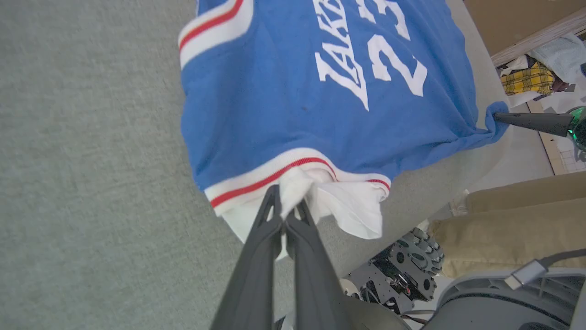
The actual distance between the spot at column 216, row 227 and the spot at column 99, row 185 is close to 6.7 cm.
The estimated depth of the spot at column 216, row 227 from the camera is 14.4 cm.
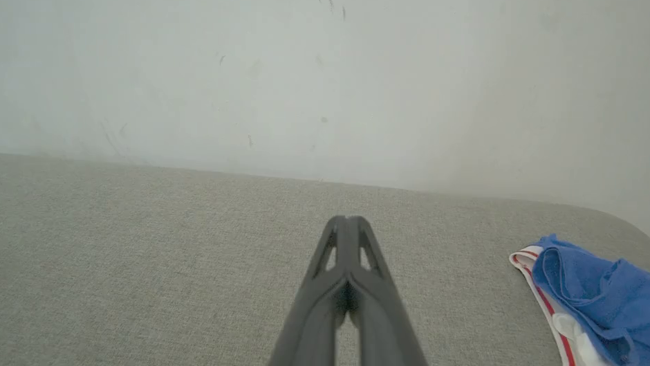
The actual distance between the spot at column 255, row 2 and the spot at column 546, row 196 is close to 53.8 cm.
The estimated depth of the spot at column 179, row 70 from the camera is 53.8 cm.
